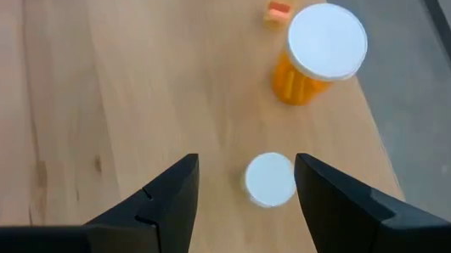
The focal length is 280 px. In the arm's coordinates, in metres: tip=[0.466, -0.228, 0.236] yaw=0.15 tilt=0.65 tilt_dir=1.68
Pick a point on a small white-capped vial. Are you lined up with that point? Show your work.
Small white-capped vial: at (269, 179)
Where the gripper would land if it went straight down: (240, 181)
Gap right in the picture ≈ 0.018 m
Gap up in the picture ≈ 0.001 m
Picture right, in the arm's axes = (cos(yaw), sin(yaw)) = (cos(0.15), sin(0.15)) = (0.989, 0.149)
Picture up, in the arm's axes = (-sin(yaw), cos(yaw)) = (-0.149, 0.989)
Move = gap right × picture right + gap up × picture up = 0.018 × (0.989, 0.149) + 0.001 × (-0.149, 0.989) = (0.018, 0.004) m
Target = tip + move = (0.466, -0.228) + (0.018, 0.004) = (0.484, -0.224) m
Length of the move = √(0.018² + 0.004²) = 0.018 m
Lined up (within 0.02 m)? 0.018 < 0.02, so yes
